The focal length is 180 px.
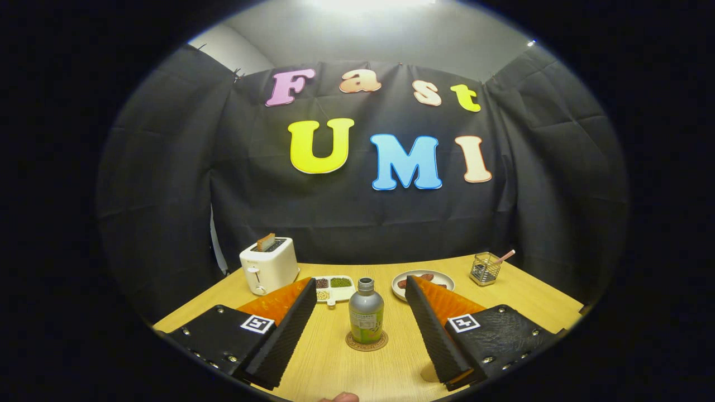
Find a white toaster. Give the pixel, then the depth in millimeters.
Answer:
(270,264), 418 millimeters

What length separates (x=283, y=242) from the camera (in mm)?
571

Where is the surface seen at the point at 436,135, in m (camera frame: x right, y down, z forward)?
(0.371, -0.391, 0.791)

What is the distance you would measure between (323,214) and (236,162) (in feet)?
1.818

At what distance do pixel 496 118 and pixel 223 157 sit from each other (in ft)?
5.471

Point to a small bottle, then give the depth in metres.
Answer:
(366,314), 0.215 metres

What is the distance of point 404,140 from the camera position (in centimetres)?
78.6

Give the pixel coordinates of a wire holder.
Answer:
(485, 268)

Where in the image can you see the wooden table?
(524,296)

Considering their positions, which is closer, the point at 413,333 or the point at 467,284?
the point at 413,333

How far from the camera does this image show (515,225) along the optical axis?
2.529 feet

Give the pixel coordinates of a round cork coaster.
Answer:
(367, 348)

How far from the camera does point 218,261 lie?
726 millimetres

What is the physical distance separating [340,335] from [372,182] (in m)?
0.668

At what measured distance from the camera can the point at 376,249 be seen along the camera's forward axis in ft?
2.593

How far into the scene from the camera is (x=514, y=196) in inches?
30.15

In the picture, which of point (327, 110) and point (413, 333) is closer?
point (413, 333)

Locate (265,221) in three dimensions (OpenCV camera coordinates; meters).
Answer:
(-0.465, 0.096, 0.765)

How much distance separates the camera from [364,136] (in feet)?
2.553

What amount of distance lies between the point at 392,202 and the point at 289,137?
23.64 inches

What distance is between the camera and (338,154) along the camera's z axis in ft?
2.537

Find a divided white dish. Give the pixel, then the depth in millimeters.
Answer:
(333, 287), 507 millimeters

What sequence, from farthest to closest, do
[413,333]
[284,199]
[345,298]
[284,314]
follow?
[284,199] → [345,298] → [413,333] → [284,314]
